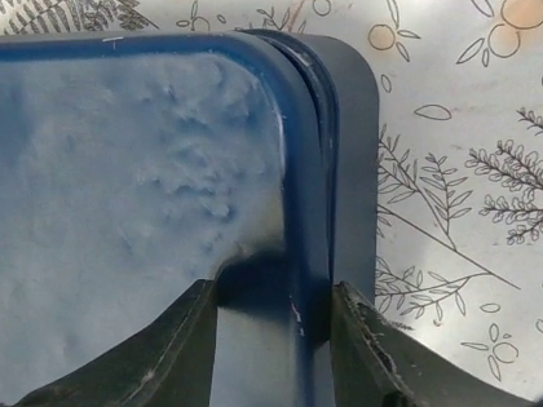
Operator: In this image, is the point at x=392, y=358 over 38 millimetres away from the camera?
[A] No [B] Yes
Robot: B
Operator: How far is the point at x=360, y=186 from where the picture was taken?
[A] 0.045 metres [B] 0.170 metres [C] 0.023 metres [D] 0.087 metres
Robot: B
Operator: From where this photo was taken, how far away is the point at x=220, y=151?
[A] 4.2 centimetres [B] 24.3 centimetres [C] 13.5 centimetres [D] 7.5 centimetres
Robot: C
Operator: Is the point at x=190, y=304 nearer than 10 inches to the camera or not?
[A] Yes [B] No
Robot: A
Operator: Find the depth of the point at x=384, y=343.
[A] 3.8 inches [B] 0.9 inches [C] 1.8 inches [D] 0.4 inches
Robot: A
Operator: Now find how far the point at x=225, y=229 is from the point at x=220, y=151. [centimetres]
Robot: 2.0 centimetres
